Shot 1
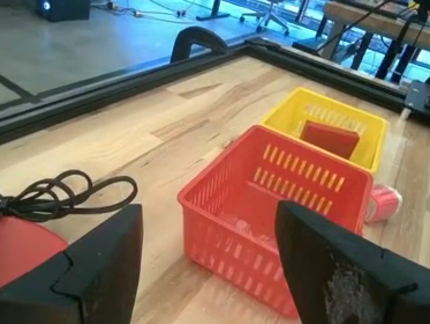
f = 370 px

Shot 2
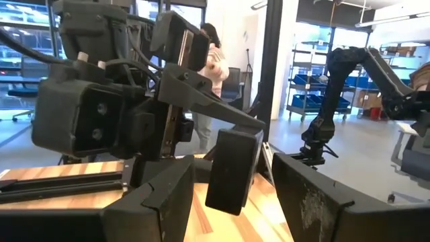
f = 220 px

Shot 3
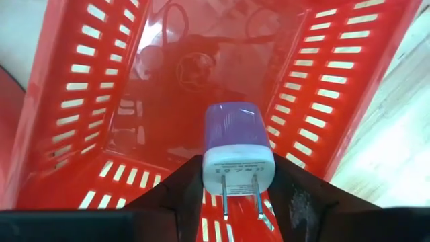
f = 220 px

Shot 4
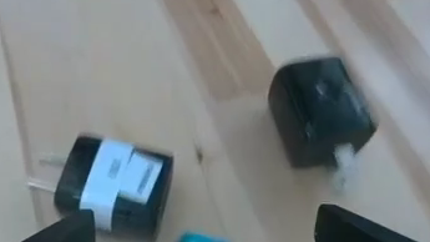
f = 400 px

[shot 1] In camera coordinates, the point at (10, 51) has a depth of 269 cm.
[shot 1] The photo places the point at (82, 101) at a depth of 42 cm.
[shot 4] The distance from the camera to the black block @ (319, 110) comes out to 17 cm.
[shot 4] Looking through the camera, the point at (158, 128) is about 19 cm away.
